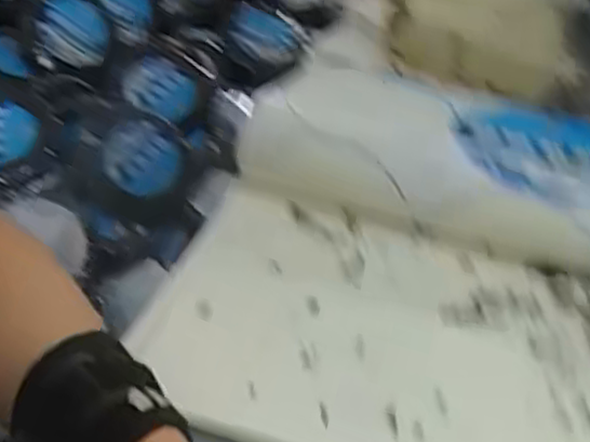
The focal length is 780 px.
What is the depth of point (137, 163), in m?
1.352
